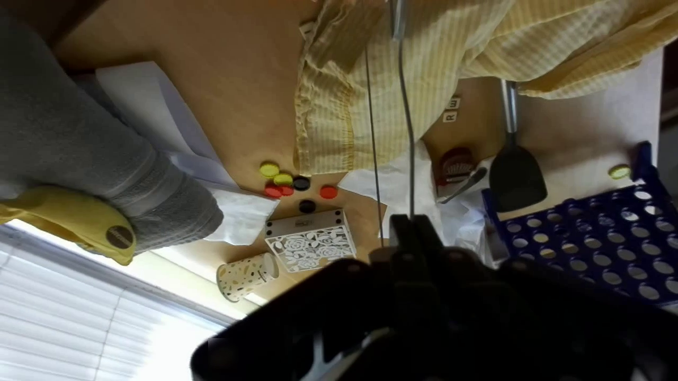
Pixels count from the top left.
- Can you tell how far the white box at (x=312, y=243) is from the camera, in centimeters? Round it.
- 74 centimeters
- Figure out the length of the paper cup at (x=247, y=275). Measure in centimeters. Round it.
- 13 centimeters
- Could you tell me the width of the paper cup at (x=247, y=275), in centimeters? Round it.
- 7 centimeters
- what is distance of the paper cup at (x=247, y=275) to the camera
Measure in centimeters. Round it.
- 79 centimeters
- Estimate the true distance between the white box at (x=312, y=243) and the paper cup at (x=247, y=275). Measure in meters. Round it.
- 0.16 meters
